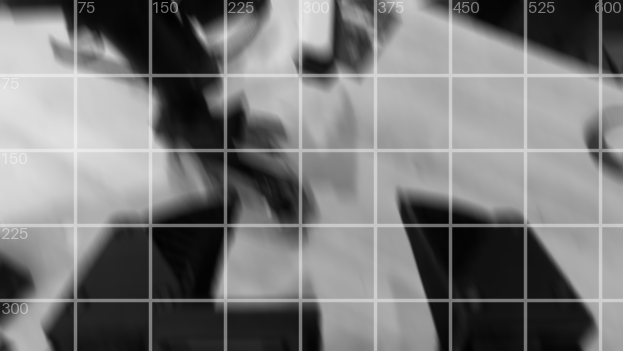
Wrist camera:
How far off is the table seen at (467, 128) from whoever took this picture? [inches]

Approximately 21.9 inches.

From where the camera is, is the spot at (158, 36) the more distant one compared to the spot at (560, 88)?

No.

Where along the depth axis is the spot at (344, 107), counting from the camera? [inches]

Approximately 22.4 inches.

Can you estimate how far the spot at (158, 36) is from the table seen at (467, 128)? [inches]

Approximately 18.2 inches.

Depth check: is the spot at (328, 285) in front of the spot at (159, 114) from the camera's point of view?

No.

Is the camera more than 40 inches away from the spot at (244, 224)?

No.

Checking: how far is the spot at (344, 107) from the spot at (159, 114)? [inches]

Approximately 12.0 inches.

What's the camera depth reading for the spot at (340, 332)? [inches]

Approximately 17.7 inches.

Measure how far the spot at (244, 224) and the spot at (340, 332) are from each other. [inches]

Approximately 7.1 inches.

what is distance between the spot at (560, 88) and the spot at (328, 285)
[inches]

Approximately 19.5 inches.

